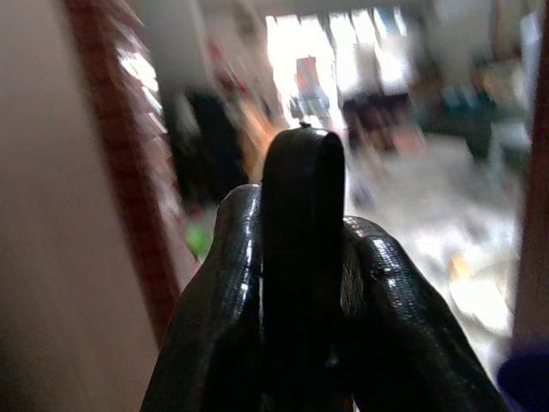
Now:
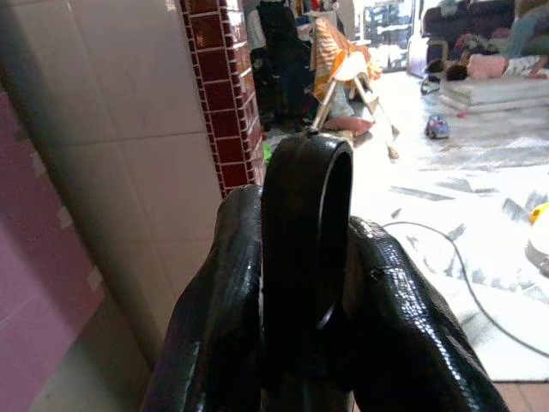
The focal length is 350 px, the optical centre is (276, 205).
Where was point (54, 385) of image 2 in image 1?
out of view
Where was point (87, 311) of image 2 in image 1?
out of view
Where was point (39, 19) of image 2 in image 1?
out of view
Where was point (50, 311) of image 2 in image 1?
out of view
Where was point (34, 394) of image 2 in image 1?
out of view
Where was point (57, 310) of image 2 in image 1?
out of view
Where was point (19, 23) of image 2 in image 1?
out of view
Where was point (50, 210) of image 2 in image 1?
out of view
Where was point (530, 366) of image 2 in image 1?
out of view
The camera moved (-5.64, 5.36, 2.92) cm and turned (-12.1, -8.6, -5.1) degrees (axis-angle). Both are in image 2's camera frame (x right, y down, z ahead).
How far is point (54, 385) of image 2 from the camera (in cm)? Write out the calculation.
In image 1: out of view, so can't triangulate
Estimated depth ≈ 55.2 cm
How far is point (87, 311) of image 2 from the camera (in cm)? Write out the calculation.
In image 1: out of view, so can't triangulate
Estimated depth ≈ 65.2 cm
